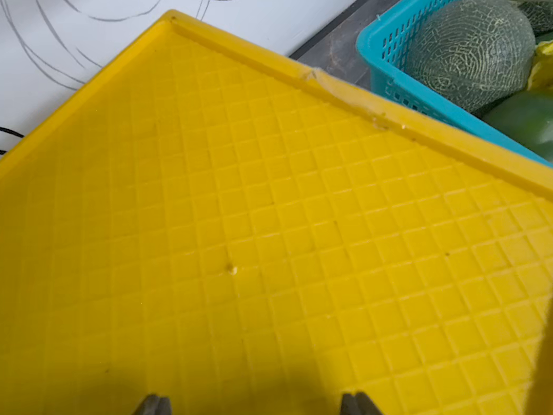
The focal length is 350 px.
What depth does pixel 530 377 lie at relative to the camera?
10.4 cm

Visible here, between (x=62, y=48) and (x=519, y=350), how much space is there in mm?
344

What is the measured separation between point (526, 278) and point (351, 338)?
6.0cm

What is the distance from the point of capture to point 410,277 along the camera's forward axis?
0.117 metres

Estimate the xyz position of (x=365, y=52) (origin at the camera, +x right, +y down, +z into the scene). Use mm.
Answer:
(84, -140, 346)

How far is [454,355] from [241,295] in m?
0.064

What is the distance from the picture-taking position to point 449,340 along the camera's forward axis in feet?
0.354

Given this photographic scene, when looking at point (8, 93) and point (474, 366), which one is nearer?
point (474, 366)

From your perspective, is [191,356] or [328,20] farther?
[328,20]

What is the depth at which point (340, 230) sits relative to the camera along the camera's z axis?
124 mm

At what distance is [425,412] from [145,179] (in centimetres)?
11.5

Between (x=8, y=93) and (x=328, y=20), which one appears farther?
(x=328, y=20)

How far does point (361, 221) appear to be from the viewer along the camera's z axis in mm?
126

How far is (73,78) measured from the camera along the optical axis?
301 millimetres

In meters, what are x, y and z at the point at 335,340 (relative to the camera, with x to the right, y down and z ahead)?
(0.017, 0.037, 0.107)

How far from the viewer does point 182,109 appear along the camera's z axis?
0.148 m

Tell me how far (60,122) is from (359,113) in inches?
4.93

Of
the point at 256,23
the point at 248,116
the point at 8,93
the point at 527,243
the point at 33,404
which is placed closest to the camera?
the point at 33,404

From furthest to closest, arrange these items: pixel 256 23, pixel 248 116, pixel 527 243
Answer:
pixel 256 23, pixel 248 116, pixel 527 243

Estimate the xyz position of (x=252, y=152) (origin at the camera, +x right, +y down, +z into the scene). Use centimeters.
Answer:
(-1.0, -2.0, 13.9)

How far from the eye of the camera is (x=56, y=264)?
11.5 centimetres

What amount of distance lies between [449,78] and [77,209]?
36.3 cm

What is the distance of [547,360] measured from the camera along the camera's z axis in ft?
0.348
